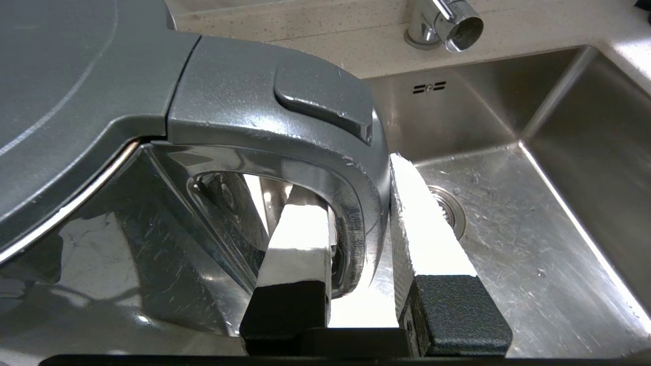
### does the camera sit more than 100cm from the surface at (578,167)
nope

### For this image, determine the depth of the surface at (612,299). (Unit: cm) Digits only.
48.8

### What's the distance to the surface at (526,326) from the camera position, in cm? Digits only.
46.9

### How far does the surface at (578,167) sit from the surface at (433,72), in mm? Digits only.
304

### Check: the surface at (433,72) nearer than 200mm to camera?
nope

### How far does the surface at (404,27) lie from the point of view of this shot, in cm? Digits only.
45.9

